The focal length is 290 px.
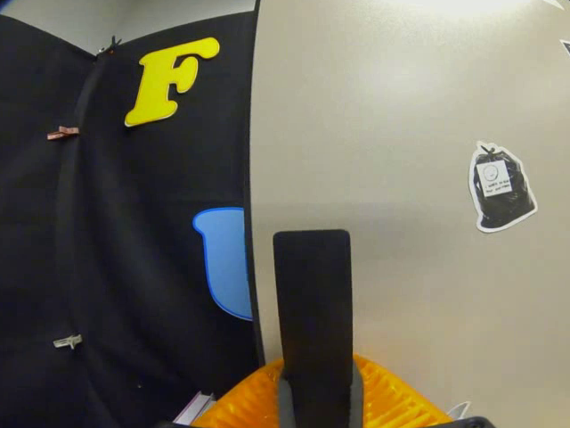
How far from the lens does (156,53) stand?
0.728m

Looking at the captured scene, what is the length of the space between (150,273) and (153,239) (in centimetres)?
9.7

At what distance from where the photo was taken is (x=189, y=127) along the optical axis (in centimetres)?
69.1

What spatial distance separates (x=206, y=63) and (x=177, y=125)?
23.8 cm

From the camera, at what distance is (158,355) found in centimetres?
63.0

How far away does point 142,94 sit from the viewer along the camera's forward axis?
2.349ft

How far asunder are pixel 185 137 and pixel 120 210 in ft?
0.918

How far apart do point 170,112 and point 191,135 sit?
0.114 meters

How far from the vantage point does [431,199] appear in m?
0.167

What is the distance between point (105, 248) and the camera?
673 millimetres

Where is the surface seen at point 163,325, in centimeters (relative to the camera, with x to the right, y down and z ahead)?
(-32.2, 31.8, 63.6)

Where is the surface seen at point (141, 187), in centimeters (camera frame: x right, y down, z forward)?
(-38.3, -8.3, 68.8)

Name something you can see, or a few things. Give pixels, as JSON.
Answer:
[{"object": "small clip", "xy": [67, 341]}, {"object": "black booth wall", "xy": [13, 259]}, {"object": "shoe cabinet door", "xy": [441, 170]}, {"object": "dark upright handle", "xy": [313, 322]}, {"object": "dark bag-shaped sticker", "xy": [501, 188]}]

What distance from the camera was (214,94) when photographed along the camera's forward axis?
695 mm

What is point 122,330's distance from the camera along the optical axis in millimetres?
638
